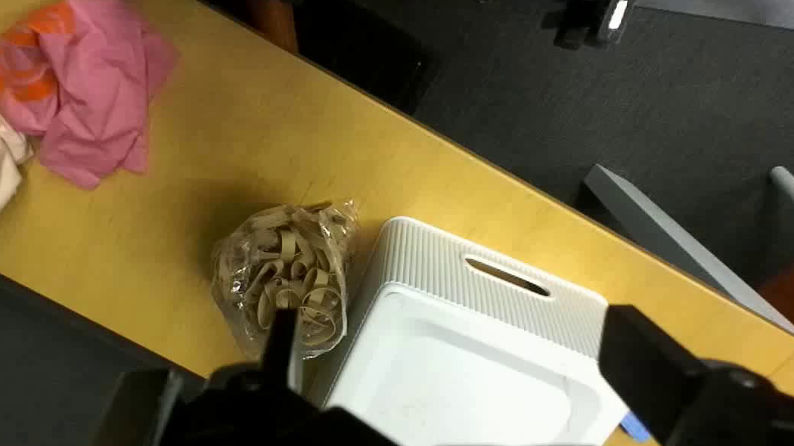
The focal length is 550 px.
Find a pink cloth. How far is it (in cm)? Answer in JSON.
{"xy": [77, 66], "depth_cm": 59.3}
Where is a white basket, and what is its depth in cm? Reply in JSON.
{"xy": [460, 368], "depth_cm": 54.7}
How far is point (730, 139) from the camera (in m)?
1.226
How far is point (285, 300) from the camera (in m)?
0.523
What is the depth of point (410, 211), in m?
0.643
